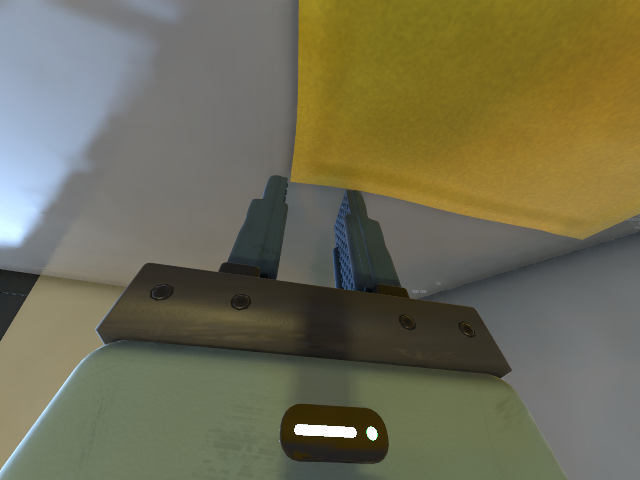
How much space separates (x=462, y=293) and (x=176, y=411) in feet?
1.27

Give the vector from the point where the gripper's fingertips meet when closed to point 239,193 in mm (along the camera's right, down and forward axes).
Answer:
(-59, -15, 46)

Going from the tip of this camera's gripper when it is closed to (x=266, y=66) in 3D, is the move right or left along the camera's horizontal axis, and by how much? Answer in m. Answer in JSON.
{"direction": "left", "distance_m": 0.019}

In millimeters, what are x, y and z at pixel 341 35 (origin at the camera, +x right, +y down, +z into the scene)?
(8, -77, 94)

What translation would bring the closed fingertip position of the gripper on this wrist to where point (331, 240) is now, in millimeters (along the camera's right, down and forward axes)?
(16, 23, 107)

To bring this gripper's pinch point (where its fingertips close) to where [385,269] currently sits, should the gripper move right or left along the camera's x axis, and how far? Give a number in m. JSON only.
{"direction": "right", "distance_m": 0.030}

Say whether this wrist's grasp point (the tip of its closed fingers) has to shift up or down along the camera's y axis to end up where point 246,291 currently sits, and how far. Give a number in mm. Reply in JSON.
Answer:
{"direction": "down", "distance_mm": 35}

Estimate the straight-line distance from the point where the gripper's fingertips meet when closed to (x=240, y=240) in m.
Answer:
0.07

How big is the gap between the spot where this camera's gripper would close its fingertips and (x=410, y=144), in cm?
6.4

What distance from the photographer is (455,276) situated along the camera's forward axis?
12.77 inches

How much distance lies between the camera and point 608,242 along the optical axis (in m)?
0.22

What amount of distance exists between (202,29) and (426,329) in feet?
0.45

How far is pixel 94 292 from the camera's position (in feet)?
1.68

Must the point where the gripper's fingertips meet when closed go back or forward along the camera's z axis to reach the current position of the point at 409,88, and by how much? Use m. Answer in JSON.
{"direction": "back", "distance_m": 0.041}

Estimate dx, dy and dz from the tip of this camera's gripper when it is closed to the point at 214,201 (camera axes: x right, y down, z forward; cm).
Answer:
(-8.4, -1.0, 5.9)

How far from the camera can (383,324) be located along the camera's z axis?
0.06 meters

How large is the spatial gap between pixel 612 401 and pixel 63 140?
1.447 feet

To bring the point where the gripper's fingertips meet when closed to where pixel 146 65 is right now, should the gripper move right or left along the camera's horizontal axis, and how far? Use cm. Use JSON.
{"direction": "left", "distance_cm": 7.5}

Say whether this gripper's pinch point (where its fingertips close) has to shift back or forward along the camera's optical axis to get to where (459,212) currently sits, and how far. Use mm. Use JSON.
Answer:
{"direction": "forward", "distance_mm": 37}

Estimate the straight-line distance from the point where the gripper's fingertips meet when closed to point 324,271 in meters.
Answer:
0.21
